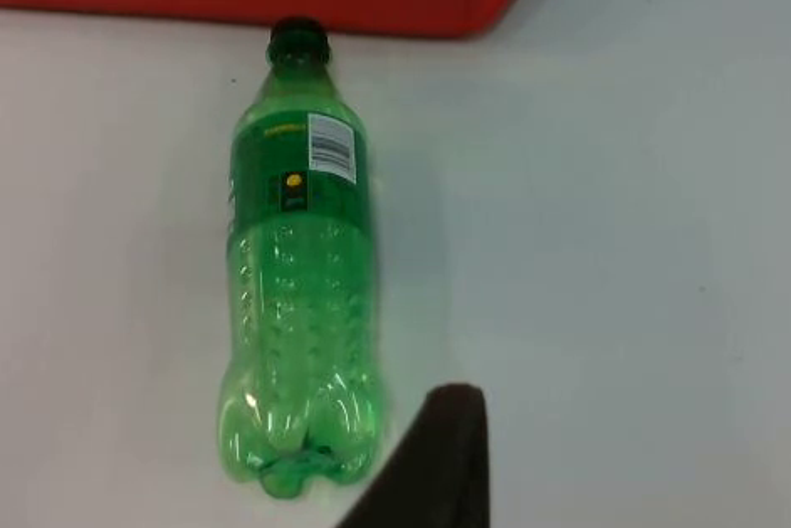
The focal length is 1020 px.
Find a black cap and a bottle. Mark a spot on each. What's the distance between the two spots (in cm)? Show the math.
Black cap: pixel (296, 36), depth ≈ 51.7 cm
Bottle: pixel (301, 414), depth ≈ 38.6 cm
Gap across the image ≈ 16.3 cm
Depth gap = 51.7 − 38.6 = 13.1 cm
Straight-line distance = √(gap across the image² + depth gap²) = √(16.3² + 13.1²) = 20.9 cm
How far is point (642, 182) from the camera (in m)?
0.506
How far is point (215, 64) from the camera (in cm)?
56.6
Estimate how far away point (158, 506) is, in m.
0.405
